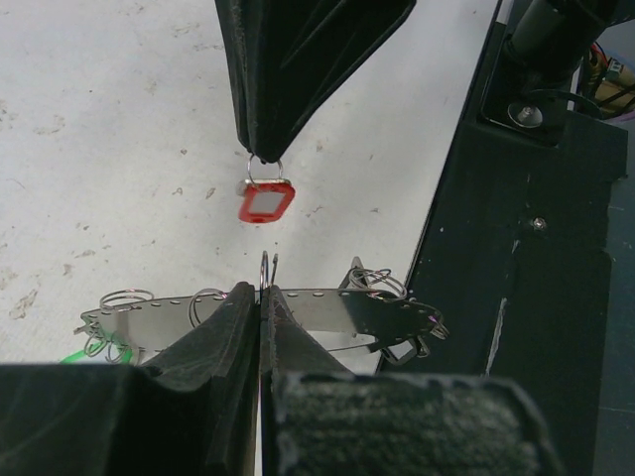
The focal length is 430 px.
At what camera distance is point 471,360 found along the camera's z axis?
290 mm

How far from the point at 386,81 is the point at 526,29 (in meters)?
0.127

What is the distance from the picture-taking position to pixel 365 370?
280 millimetres

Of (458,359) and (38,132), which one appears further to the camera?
(38,132)

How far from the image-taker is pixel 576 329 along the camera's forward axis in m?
0.311

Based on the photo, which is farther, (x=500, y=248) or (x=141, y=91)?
(x=141, y=91)

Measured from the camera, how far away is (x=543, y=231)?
0.344 metres

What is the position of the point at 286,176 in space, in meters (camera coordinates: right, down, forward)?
(-0.025, -0.048, 0.336)

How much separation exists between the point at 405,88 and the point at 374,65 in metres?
0.037

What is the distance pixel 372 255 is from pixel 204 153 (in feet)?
0.502

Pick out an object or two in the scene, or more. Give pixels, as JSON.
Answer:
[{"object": "red-tagged key", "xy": [267, 203]}]

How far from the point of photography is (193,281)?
0.941ft

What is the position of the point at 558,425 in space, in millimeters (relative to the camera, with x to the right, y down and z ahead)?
(149, 117, 279)

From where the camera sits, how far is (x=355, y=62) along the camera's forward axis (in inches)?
6.51

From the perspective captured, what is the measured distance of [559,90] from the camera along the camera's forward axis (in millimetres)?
406

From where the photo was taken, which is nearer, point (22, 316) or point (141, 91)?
point (22, 316)

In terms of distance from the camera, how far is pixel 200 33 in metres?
0.396

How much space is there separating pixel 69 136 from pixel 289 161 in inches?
6.97
